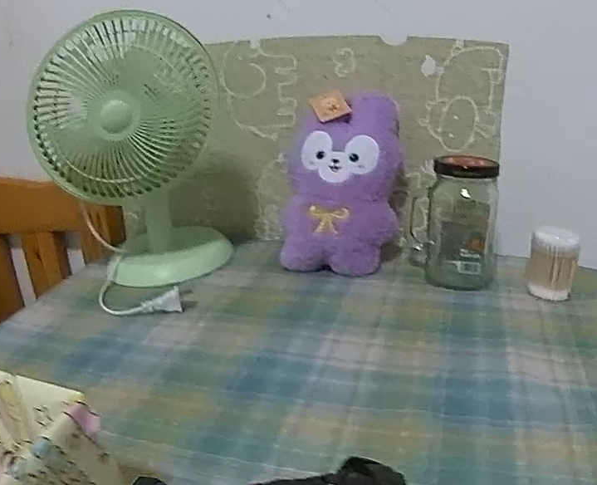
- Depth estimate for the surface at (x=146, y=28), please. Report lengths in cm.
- 48.6 centimetres
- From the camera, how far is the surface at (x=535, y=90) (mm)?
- 558 millimetres
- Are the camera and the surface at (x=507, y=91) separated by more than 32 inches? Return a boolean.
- false
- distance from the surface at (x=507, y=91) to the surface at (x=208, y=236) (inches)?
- 16.8 inches
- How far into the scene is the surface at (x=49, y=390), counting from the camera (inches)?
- 9.2 inches
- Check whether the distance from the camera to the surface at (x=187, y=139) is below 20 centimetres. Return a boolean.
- false
